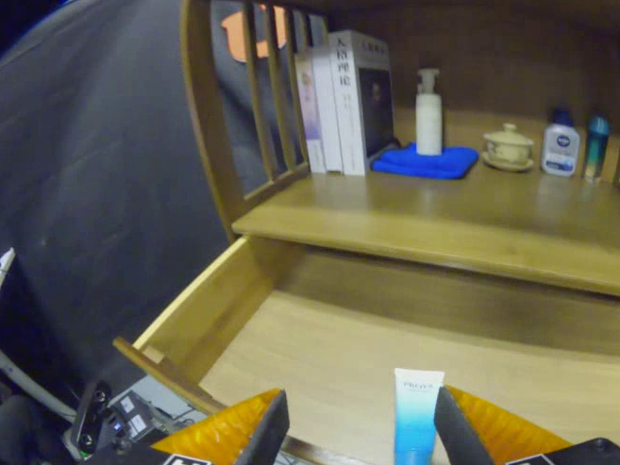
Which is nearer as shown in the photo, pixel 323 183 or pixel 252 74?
pixel 252 74

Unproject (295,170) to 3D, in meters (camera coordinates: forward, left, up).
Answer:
(0.474, 0.025, 0.113)

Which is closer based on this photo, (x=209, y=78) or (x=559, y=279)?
(x=559, y=279)

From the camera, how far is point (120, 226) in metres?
0.994

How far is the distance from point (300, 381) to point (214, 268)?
0.164m

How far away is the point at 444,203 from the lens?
0.326 m

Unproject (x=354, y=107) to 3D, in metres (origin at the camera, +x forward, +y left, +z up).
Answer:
(0.399, -0.054, 0.207)

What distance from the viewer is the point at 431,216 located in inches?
11.86

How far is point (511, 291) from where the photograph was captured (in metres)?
0.310

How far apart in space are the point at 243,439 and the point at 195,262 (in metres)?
1.224

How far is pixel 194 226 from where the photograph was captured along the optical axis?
1163 millimetres

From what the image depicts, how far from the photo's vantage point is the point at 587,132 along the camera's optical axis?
32.0cm

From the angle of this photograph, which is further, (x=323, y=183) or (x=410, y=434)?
(x=323, y=183)

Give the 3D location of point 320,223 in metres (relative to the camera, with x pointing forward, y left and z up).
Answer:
(0.328, -0.011, 0.012)

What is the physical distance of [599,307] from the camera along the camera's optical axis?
0.237m

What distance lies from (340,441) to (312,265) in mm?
290

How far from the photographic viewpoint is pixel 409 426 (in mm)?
198

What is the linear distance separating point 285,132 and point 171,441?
0.441 metres

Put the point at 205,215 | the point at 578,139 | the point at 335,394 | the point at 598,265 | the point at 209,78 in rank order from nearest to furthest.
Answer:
the point at 598,265 → the point at 335,394 → the point at 209,78 → the point at 578,139 → the point at 205,215

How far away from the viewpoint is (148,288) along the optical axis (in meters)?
1.147

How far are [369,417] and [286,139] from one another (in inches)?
16.69

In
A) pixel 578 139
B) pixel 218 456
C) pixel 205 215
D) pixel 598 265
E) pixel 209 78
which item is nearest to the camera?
pixel 218 456

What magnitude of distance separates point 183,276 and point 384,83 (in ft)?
3.685
